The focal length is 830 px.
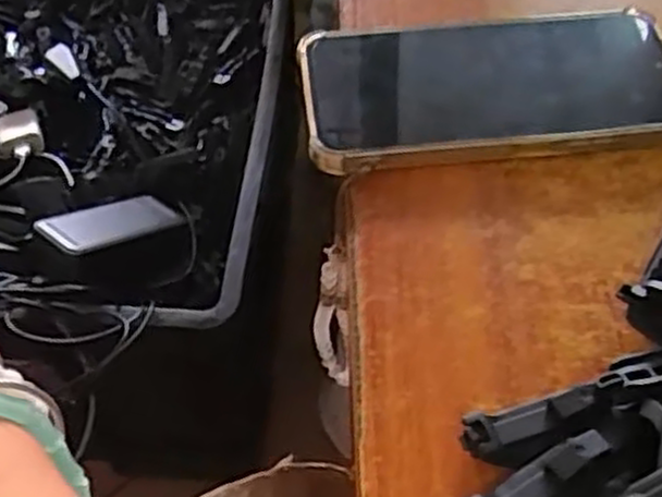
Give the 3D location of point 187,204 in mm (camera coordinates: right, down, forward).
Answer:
(-134, -41, 783)

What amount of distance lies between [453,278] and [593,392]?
0.229 ft

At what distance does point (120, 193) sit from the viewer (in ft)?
2.447

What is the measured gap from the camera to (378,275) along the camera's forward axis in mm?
320

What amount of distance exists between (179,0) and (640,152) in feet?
2.412

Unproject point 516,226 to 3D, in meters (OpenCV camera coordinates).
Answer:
(0.075, -0.009, 0.335)

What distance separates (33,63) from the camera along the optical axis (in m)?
0.894

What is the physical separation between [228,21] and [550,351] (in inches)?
29.07

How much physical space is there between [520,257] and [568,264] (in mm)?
19

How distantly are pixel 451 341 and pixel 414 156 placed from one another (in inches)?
3.38

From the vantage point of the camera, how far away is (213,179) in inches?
31.36

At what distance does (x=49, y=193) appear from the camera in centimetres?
77.0

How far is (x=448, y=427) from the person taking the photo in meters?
0.283

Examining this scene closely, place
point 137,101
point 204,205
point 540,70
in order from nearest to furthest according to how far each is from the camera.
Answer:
point 540,70 → point 204,205 → point 137,101

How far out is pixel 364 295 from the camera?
0.314 m

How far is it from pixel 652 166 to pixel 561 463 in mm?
158

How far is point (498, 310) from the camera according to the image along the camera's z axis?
1.020 feet

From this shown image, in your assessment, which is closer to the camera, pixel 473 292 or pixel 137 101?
pixel 473 292

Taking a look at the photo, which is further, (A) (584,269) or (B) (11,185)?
(B) (11,185)

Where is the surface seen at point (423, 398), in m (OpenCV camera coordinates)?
(0.032, 0.052, 0.288)

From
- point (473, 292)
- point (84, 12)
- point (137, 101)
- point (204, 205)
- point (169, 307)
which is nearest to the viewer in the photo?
point (473, 292)

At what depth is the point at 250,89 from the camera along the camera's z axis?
0.879m

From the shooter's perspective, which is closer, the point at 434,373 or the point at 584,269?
the point at 434,373
